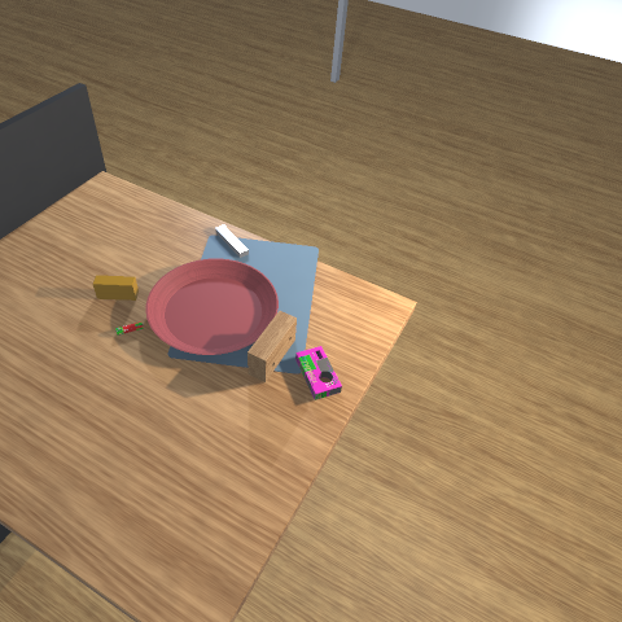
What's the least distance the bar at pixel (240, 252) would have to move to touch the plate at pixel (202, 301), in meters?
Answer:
0.042 metres.
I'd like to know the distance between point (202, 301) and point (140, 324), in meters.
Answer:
0.133 metres.
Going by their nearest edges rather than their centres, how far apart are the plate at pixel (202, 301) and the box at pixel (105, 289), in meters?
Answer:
0.032 metres.
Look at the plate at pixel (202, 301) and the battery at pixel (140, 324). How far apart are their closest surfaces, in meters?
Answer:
0.018 metres.
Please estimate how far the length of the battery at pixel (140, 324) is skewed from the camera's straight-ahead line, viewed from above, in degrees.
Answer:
61°.
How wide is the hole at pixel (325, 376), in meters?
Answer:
0.025 metres.
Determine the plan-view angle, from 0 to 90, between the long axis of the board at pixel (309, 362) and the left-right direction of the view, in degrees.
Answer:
68°.
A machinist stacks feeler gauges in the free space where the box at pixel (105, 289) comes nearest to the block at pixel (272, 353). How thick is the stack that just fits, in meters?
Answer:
0.290 metres.
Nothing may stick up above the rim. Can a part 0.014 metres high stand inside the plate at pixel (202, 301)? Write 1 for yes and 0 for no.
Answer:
1
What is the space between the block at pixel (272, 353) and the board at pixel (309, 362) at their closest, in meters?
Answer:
0.022 metres.
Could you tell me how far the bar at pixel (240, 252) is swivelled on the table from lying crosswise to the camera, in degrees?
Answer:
53°.
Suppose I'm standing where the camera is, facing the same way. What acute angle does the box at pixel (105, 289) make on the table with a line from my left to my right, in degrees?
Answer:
1°.
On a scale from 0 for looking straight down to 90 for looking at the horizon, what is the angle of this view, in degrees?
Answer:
43°.
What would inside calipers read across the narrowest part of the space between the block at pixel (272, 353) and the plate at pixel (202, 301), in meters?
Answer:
0.009 metres.
